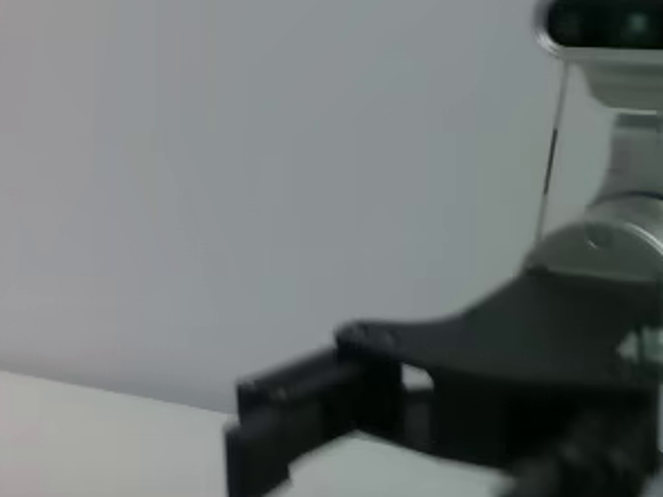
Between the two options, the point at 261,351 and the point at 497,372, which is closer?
the point at 497,372

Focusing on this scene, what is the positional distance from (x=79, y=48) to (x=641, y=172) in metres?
0.514

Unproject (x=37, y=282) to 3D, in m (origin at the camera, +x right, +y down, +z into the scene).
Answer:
(-0.198, 0.023, 0.934)

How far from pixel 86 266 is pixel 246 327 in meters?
0.115

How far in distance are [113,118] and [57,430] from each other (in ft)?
0.707

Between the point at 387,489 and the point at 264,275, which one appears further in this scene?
the point at 264,275

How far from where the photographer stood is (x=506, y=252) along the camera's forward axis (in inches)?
34.87

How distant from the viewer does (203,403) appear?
924 millimetres

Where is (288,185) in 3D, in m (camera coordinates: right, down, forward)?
(-0.028, -0.042, 0.901)

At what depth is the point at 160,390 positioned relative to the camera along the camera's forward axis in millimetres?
928

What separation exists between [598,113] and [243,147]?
0.762 feet

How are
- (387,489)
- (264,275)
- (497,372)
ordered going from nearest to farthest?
(497,372) → (387,489) → (264,275)

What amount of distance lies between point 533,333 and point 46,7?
0.581 metres

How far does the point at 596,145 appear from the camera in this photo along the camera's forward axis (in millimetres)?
873

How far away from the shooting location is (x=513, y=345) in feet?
1.361

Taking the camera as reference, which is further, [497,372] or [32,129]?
[32,129]

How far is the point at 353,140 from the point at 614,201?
1.370 feet

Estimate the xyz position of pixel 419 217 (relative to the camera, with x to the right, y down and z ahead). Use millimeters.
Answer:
(57, -21, 891)

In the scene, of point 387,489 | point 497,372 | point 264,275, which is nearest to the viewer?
point 497,372

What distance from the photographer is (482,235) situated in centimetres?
88.6

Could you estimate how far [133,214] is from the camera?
3.016 feet

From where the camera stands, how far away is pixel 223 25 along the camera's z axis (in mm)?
896

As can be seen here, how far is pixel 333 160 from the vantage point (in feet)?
2.938
